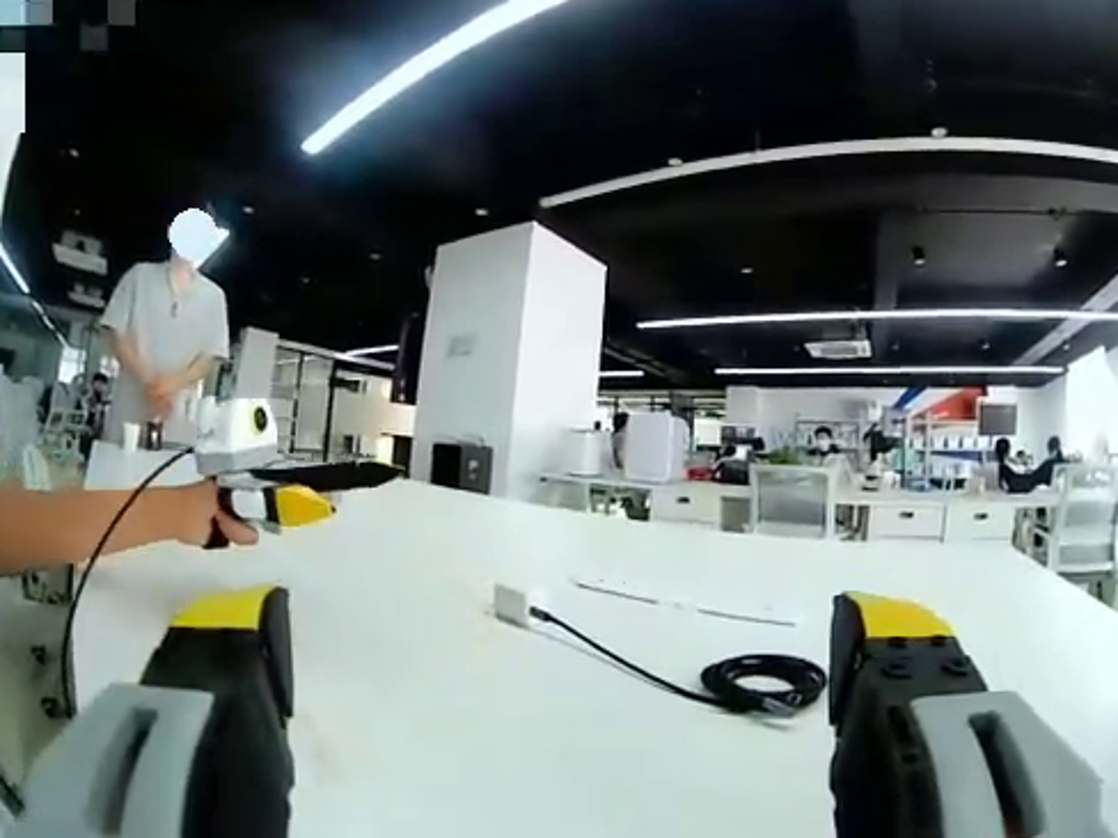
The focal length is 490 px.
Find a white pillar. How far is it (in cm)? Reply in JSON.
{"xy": [516, 312], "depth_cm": 334.6}
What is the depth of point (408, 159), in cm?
303.4
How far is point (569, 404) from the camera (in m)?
3.705
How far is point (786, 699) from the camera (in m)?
0.263
